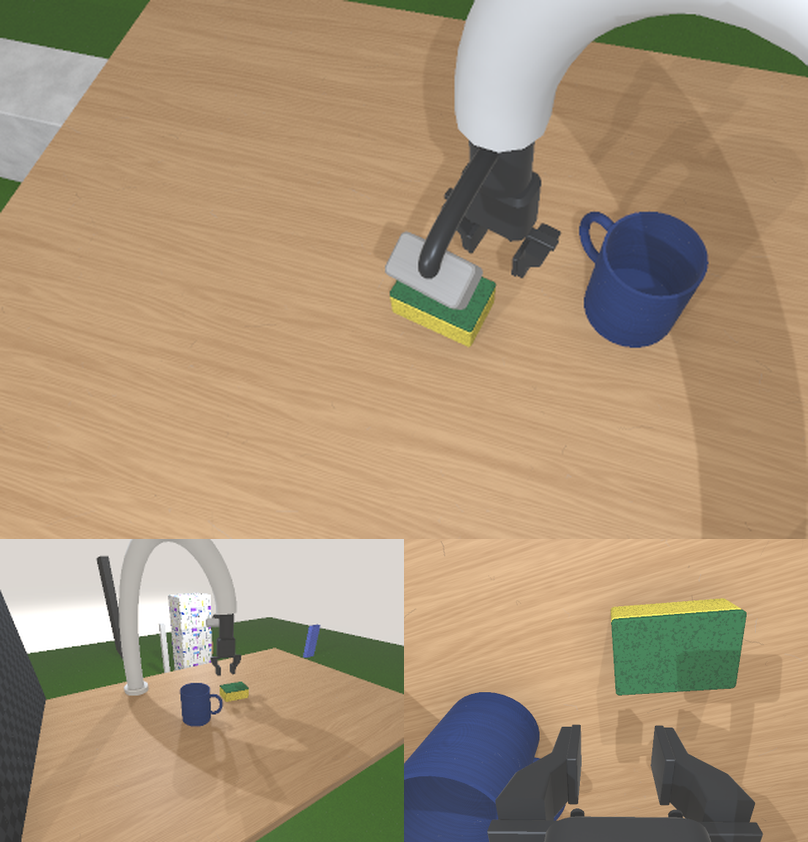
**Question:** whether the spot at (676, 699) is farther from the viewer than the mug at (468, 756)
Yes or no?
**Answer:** yes

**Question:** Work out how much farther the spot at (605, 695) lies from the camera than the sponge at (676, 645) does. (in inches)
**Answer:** 2.6 inches

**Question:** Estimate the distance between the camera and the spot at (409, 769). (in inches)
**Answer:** 7.3 inches

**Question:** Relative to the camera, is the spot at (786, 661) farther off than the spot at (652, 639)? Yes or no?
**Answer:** yes

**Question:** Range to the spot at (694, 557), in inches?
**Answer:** 8.5 inches

